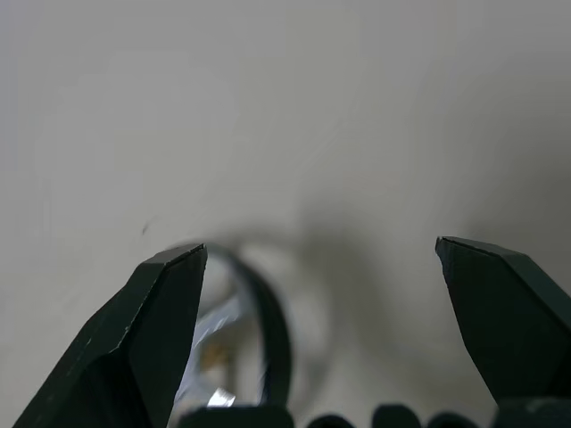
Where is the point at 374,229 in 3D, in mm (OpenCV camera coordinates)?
(35, 5, 131)

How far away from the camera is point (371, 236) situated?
0.131 m

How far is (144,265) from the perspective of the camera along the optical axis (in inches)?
3.02

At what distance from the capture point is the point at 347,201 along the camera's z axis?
5.38 inches

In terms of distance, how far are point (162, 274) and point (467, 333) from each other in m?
0.075

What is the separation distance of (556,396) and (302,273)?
8.4 centimetres

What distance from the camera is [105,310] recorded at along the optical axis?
0.066 meters

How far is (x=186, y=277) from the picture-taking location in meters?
0.085

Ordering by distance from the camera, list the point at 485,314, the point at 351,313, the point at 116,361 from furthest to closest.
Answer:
the point at 351,313, the point at 485,314, the point at 116,361

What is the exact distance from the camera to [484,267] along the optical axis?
0.081m

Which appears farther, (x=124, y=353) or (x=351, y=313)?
(x=351, y=313)

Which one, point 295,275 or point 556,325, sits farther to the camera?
point 295,275

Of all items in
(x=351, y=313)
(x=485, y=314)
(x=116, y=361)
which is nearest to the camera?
(x=116, y=361)

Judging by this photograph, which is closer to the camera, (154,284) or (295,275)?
(154,284)

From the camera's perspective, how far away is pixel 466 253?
8.9cm

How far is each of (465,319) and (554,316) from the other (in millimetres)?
28

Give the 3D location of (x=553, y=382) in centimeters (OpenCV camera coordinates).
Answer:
(5.0, 3.1, 6.3)

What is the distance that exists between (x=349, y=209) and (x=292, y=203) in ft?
0.076

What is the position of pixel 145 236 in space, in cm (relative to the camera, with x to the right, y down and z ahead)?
(-6.1, 1.0, 15.8)

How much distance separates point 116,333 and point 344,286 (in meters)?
0.086

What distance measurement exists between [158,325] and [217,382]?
0.075 meters

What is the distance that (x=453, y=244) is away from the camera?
3.72 inches

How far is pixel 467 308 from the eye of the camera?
0.088m
